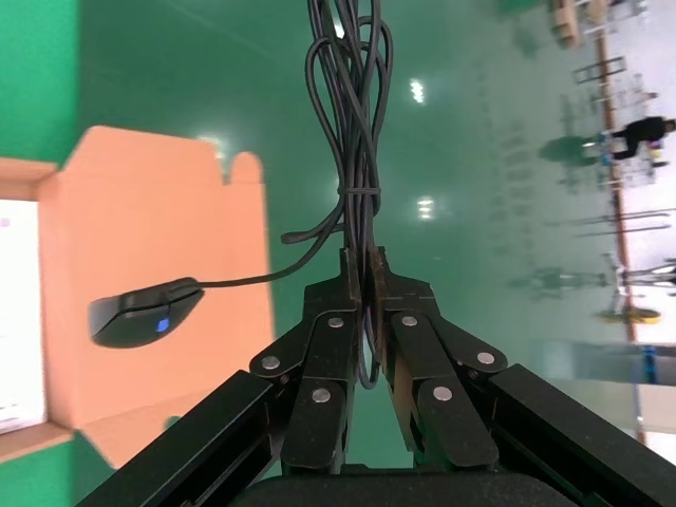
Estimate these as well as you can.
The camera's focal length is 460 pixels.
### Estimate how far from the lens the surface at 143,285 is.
~0.452 metres

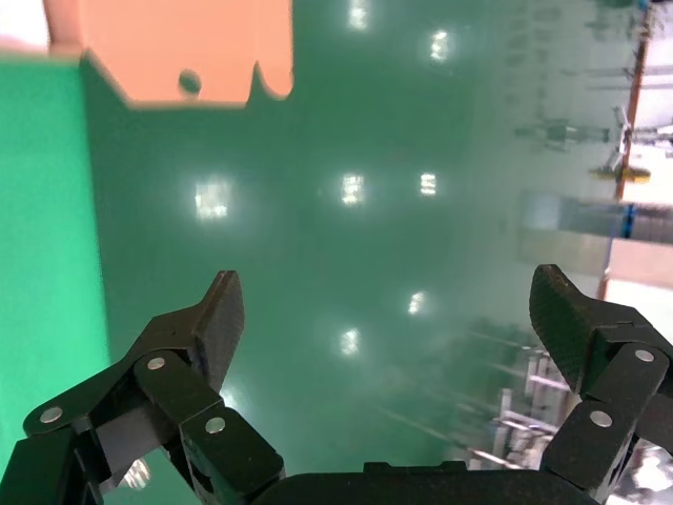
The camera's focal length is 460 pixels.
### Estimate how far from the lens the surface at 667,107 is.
~2.782 metres

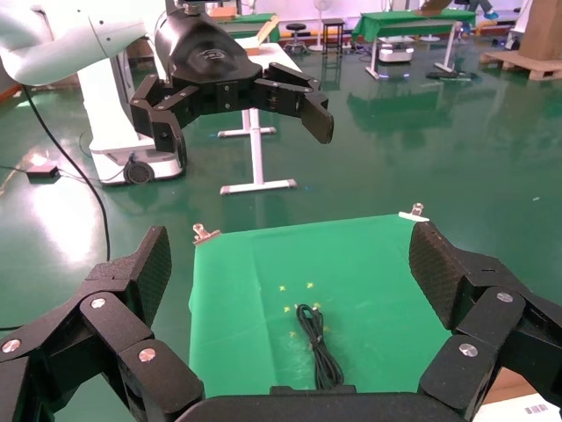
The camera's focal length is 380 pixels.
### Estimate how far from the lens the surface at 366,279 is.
~0.829 metres

